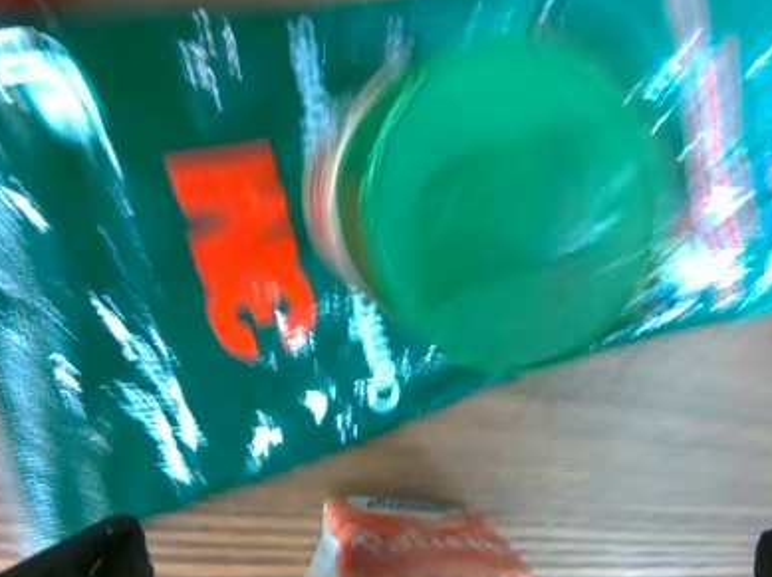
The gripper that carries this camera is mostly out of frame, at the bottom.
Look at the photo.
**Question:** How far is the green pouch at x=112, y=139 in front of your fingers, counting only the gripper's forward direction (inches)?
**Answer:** 4

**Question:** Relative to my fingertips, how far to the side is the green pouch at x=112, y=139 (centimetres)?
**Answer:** 9 to the left

